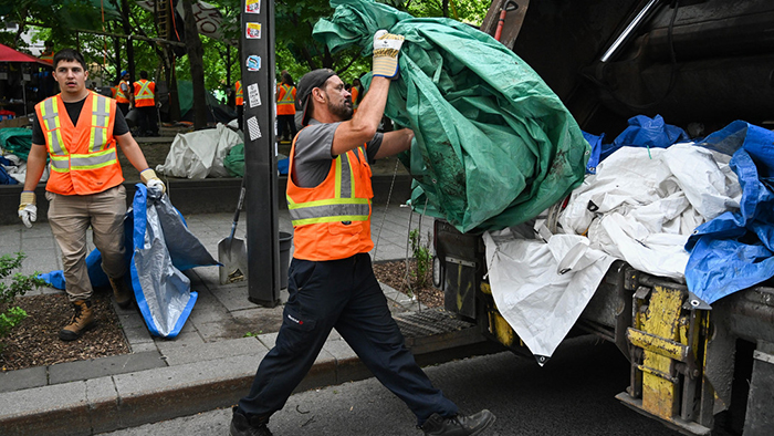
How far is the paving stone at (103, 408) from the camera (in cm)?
332.4
